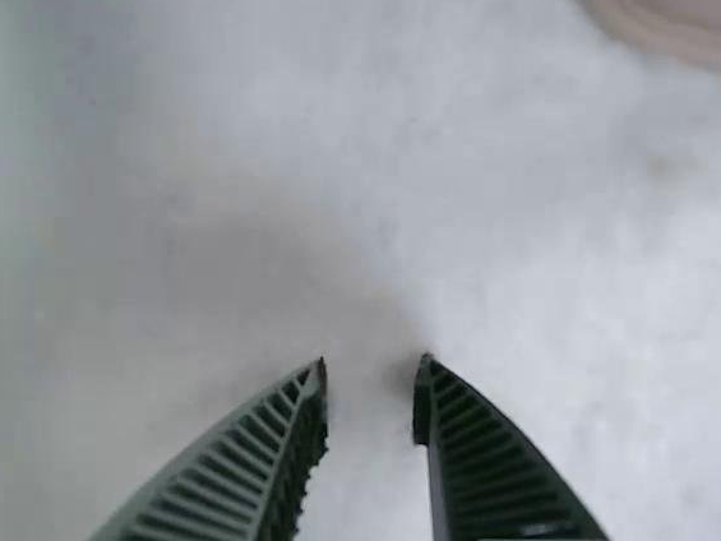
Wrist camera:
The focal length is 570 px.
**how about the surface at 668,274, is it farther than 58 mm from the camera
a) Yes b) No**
a)

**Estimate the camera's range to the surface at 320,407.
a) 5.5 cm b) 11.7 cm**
b)

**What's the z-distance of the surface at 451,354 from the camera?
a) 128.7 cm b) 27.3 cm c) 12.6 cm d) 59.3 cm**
c)

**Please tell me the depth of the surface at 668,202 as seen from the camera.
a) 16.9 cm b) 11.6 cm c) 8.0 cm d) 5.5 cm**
b)

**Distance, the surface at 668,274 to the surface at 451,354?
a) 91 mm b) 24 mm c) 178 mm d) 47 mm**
d)

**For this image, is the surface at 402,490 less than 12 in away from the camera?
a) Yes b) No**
a)

